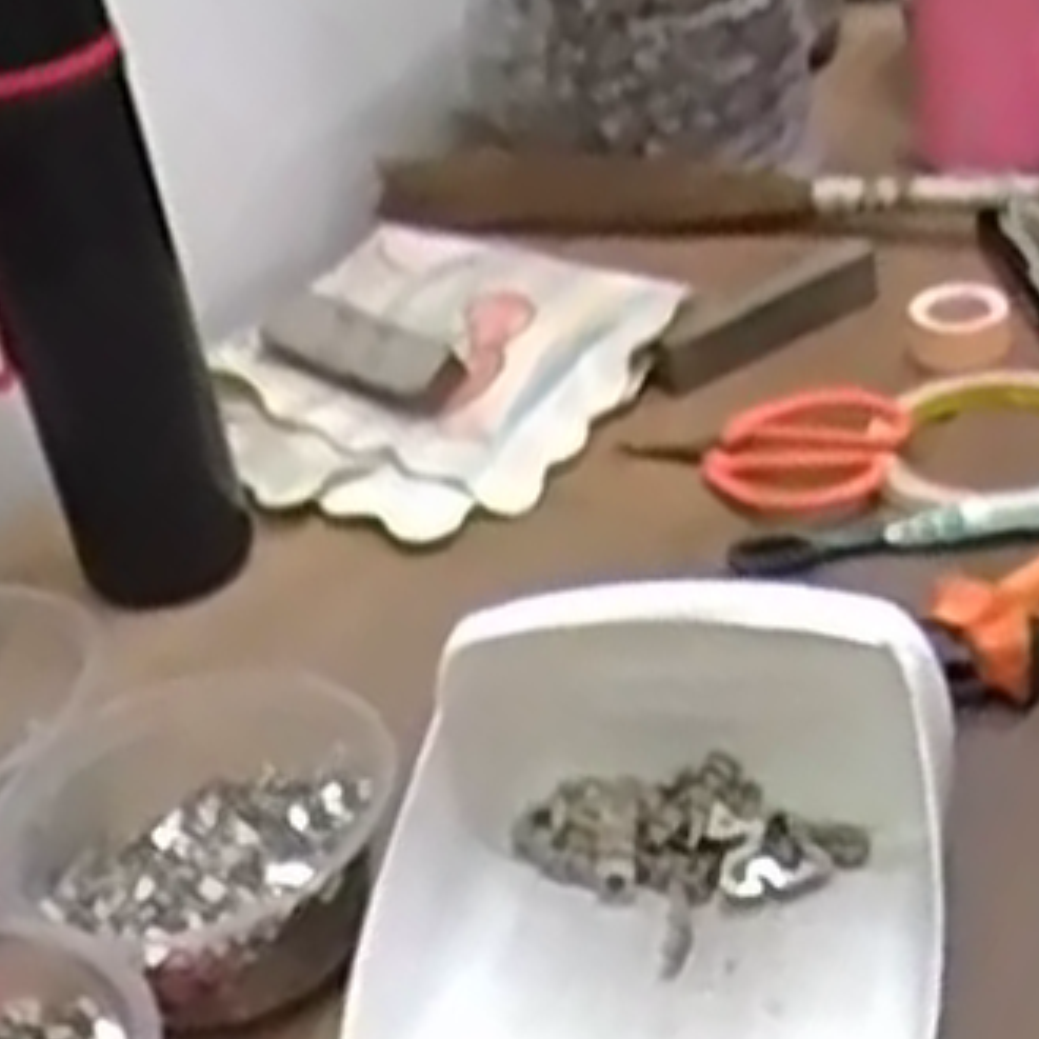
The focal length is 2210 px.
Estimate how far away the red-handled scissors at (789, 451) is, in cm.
82.9
